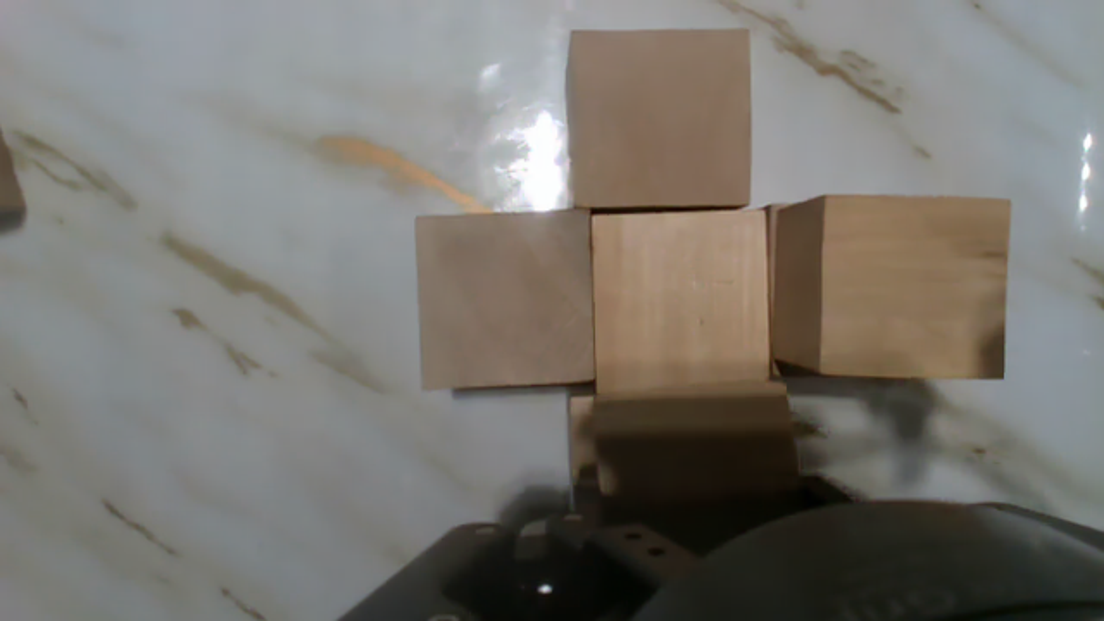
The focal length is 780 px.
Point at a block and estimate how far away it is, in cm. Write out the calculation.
Location: (658, 80)
Edge pixels: (568, 119), (749, 119)
Size in the image = 749 - 568 = 181 px
Physical size ~ 5.9 cm
Distance from the camera = focal length * physical size / size in the image = 780 * 5.9 / 181 = 25.4 cm
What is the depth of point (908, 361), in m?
0.212
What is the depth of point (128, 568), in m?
0.321
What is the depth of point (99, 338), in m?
0.317
